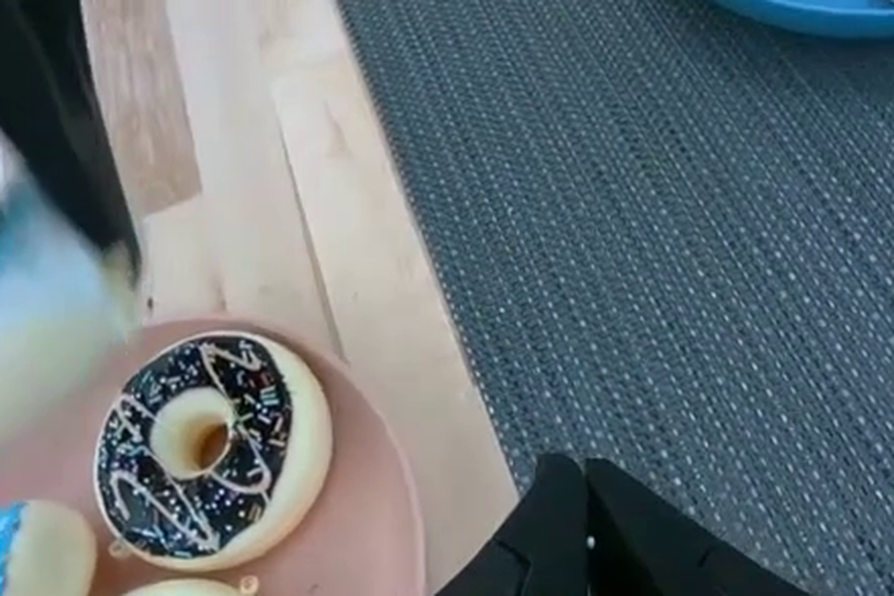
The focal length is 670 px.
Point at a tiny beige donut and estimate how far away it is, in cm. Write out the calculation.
Pixel: (213, 457)
Opposite edges: (213, 333), (213, 570)
Size in pixels = 570 − 333 = 237 px
Physical size ≈ 8.0 cm
Depth = focal length × physical size / size in pixels = 670 × 8.0 / 237 = 22.6 cm
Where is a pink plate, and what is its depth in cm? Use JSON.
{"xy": [343, 574], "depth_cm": 22.3}
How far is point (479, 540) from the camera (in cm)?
22.9
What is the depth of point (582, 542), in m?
0.08
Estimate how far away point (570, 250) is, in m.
0.27
